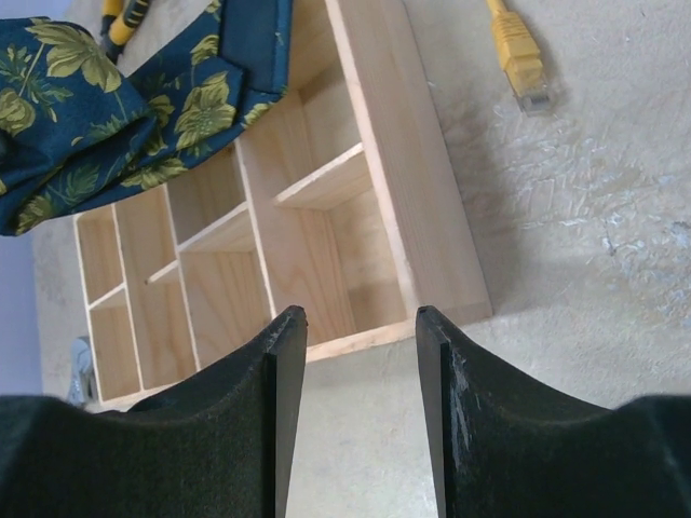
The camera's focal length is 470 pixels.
Input: Which is the closer of the two, the point at (447, 229) or the point at (369, 213)?
Output: the point at (447, 229)
Input: Is the point at (349, 173) more than 10 inches from where the picture was taken? Reply YES or NO.
Output: NO
Input: Give me the depth of the point at (16, 89).
Output: 8.2 inches
Input: Guess how far the point at (14, 124) is from the lens.
Output: 8.3 inches
Input: the depth at the point at (339, 207)?
Output: 10.2 inches
Input: Tell me how far it is between the point at (339, 207) and the point at (285, 69).
Output: 3.1 inches
Input: I'd like the distance from the camera to the point at (285, 69).
Output: 8.2 inches
